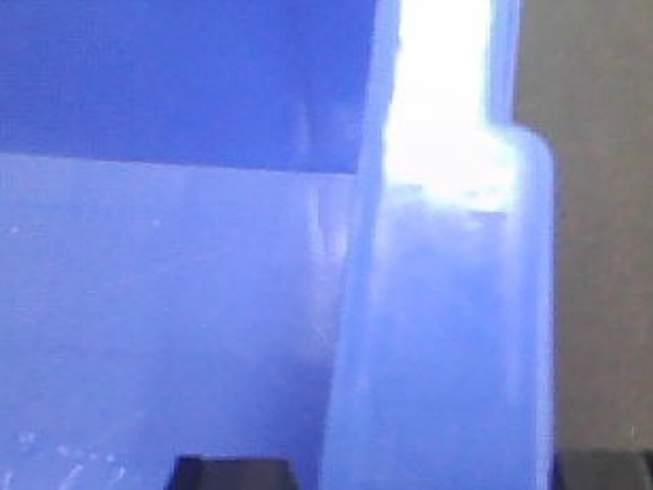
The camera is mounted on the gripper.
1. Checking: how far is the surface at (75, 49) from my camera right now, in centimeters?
29.1 cm
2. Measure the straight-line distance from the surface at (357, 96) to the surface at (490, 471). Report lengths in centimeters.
20.1 cm
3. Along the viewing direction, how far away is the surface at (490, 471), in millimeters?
102 mm
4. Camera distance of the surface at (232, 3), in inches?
10.5 in
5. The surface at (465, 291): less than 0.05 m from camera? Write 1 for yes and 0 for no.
0
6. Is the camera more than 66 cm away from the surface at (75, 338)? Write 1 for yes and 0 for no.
0
